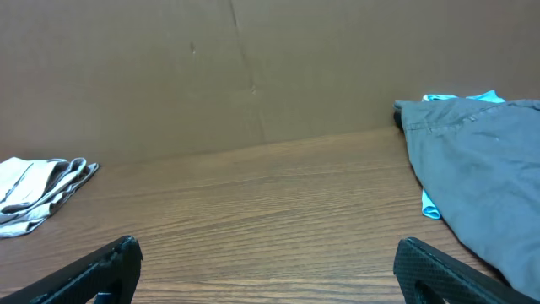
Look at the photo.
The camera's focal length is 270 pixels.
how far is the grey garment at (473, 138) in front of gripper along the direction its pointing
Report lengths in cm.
30.2 centimeters from the fingertips.
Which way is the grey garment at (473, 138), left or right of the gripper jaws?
Right for the grey garment at (473, 138).
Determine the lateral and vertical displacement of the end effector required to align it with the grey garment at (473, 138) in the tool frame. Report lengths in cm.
It's 30.2 centimeters to the right and 7.7 centimeters down.
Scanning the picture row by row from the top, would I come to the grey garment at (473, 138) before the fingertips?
Yes.
